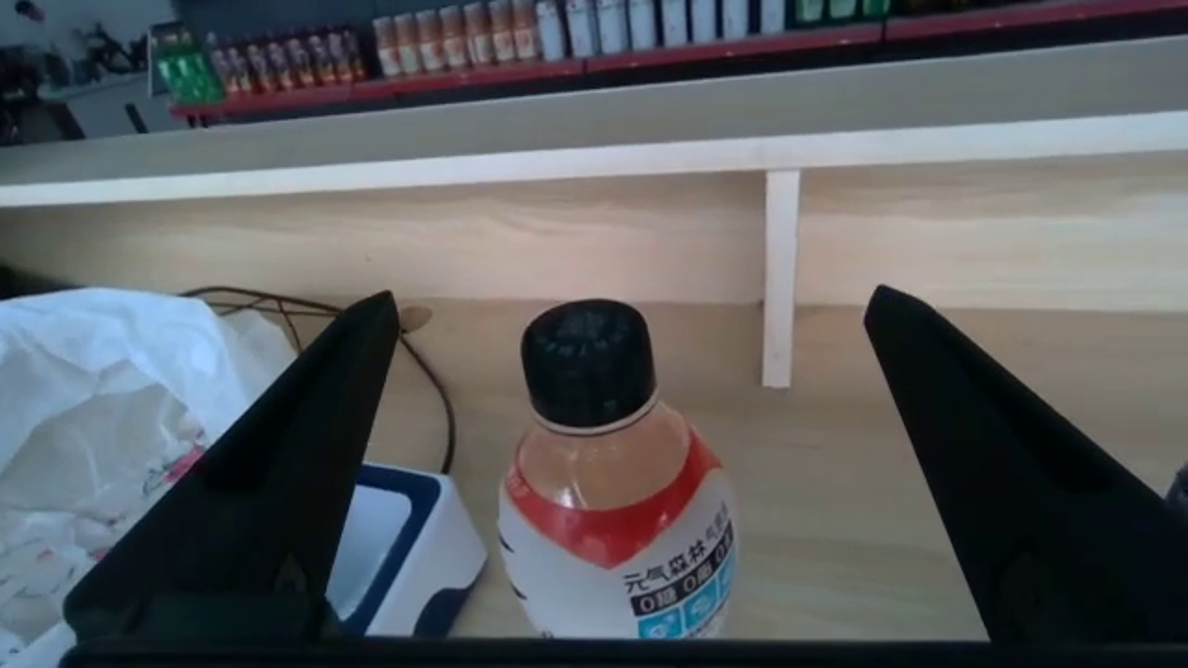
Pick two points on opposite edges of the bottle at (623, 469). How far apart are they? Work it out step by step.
Actual size ≈ 5.1 cm
Endpoints: (511, 469), (721, 469)
Apparent size = 721 - 511 = 210 px
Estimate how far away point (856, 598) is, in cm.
28.6
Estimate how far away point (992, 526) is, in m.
0.084
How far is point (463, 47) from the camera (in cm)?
145.6
